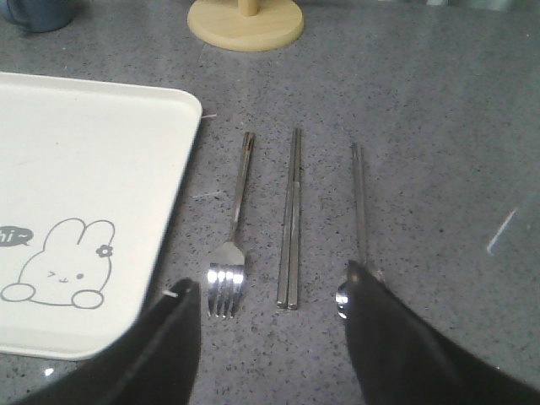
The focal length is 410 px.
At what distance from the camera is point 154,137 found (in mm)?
383

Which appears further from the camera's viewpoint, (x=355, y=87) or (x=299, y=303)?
(x=355, y=87)

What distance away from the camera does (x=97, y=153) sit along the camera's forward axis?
36.6 cm

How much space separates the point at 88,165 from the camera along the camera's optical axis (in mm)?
356

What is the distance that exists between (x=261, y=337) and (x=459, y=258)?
0.16m

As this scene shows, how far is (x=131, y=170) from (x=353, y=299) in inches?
11.31

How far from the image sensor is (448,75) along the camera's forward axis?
18.84 inches

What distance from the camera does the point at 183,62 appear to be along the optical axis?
472mm

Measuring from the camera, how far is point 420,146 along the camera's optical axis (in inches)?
15.55

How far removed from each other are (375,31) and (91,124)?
0.37m

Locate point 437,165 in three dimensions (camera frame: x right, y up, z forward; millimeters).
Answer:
(154, 24, 378)

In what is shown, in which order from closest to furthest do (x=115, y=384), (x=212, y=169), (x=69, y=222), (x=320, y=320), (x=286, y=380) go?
(x=115, y=384), (x=286, y=380), (x=320, y=320), (x=69, y=222), (x=212, y=169)

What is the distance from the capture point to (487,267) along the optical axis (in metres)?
0.31

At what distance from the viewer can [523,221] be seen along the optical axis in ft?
1.11

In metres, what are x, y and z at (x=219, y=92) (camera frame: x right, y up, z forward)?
(-0.050, 0.106, 0.438)

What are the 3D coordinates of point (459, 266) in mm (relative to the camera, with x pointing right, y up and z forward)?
(142, -54, 309)

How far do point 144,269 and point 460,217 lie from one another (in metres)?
0.25

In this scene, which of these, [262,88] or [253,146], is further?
[262,88]

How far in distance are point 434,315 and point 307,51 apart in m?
0.34

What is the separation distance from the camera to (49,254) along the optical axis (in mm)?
297

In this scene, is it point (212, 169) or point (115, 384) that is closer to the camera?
point (115, 384)

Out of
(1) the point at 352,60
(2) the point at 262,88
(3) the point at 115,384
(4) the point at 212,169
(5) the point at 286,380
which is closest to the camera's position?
(3) the point at 115,384

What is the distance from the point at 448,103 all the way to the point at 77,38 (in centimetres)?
42.9
